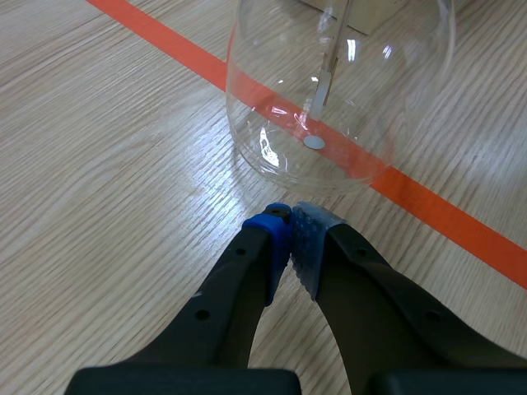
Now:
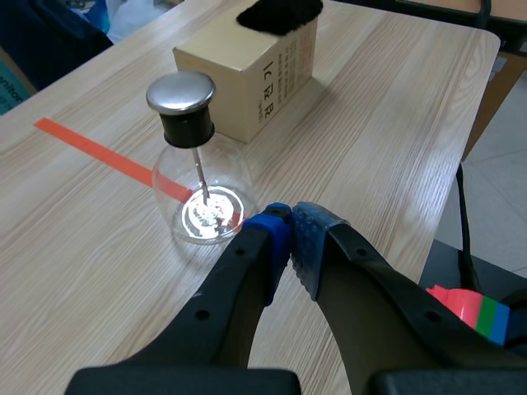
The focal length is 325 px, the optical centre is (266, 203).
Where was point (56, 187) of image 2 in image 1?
[29, 44]
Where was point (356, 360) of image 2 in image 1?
on the gripper
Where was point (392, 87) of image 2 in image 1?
out of view
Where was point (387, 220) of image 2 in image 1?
out of view
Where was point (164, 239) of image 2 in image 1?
[220, 167]
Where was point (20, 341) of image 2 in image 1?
out of view
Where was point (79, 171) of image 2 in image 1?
[74, 26]
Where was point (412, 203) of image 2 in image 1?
out of view
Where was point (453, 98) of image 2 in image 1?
out of view
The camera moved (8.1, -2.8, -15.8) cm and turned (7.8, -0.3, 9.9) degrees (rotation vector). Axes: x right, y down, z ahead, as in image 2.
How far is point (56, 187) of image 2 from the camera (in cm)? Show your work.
In image 1: (29, 44)
Lens distortion: small
Without the rotation = (29, 44) rotated by (-7.8, 0.3, -9.9) degrees = (24, 136)
Shift in y = 136 - 187 = -51 px
Pixels from centre = 136 - 203 = -67 px
Depth = (focal length * move down - pixels from centre * move ahead) / shift = (325 * (-2.8) - (-67) * (-15.8)) / (-51) = (-910 - 1058.6) / (-51) = -1968.6 / (-51) = 38.6 cm
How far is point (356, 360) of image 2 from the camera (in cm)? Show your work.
In image 1: it moves with the camera, so can't triangulate
Estimated depth: about 7.5 cm
